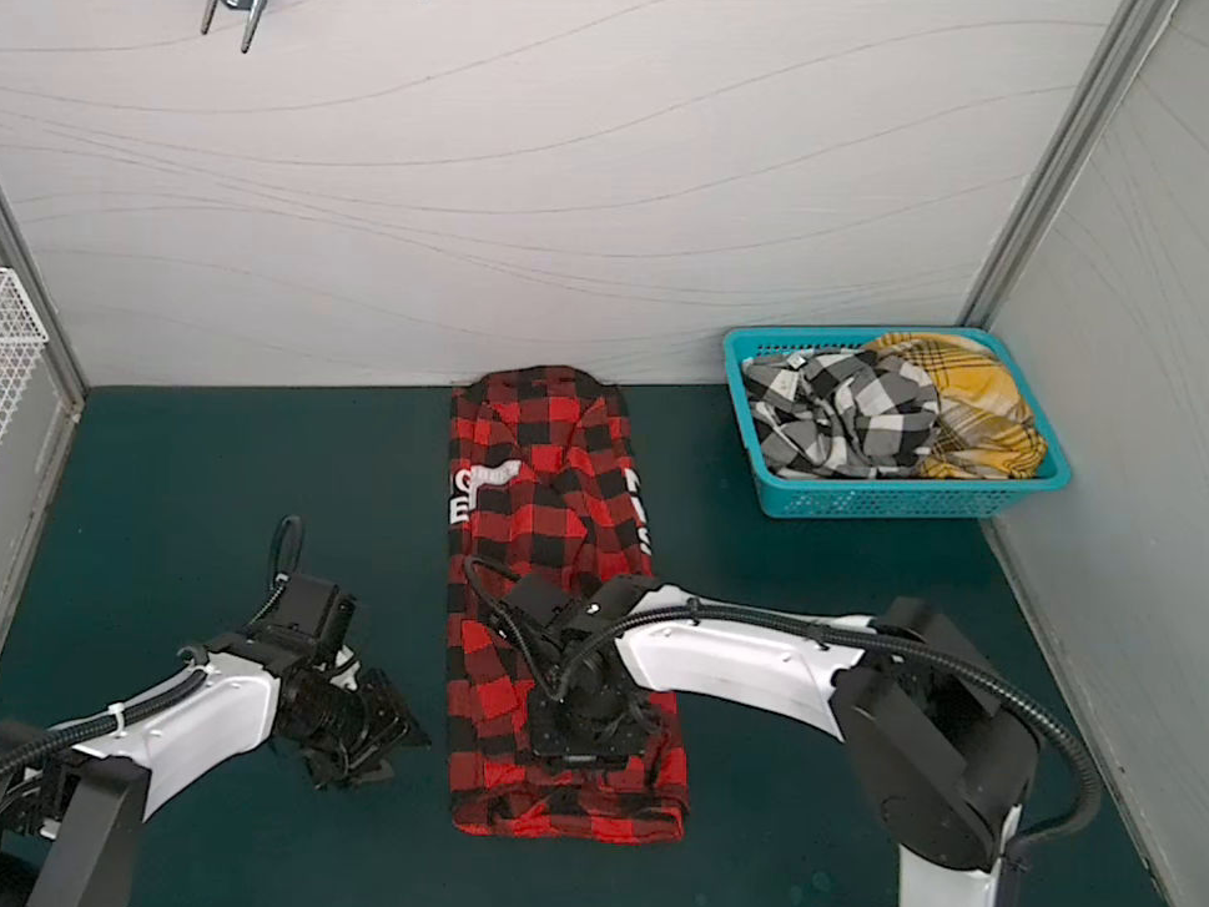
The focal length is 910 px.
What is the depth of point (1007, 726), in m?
0.52
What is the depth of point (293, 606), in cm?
75.5
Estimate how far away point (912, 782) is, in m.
0.49
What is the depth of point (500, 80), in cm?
94.1
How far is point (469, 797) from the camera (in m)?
0.86
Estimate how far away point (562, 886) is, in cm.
83.6
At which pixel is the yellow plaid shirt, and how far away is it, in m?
(986, 426), 1.052 m
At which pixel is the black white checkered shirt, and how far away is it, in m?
(832, 411), 1.115 m
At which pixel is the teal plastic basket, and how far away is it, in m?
(742, 343), 1.171 m
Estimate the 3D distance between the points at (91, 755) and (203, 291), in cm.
79.7
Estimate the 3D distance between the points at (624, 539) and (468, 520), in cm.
18.5
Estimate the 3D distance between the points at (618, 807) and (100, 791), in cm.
54.8
